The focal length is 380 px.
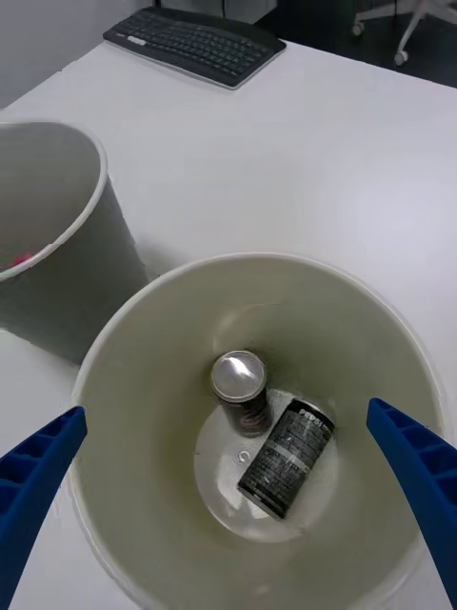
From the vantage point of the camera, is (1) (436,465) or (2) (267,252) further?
(2) (267,252)

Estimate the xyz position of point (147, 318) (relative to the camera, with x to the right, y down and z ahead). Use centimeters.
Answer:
(-5.4, 0.8, 26.2)

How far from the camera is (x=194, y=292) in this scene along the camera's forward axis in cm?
27.2

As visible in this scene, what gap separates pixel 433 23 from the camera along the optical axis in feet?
6.75

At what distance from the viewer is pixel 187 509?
31.8 centimetres

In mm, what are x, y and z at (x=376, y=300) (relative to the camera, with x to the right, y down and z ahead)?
(92, -4, 226)

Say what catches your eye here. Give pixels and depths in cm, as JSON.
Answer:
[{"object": "can", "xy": [286, 456], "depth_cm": 34.0}]

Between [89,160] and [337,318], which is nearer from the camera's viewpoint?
[337,318]

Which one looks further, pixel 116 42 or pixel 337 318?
pixel 116 42

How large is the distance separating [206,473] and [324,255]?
0.32 metres

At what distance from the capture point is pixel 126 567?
7.03 inches

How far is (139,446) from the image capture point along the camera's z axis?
281 mm

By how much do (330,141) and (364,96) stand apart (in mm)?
138

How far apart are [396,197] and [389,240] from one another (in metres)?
0.08

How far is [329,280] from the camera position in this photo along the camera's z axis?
24.5 centimetres

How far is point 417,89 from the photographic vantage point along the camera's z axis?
2.189 feet

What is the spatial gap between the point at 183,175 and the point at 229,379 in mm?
420

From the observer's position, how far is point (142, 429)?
289 mm
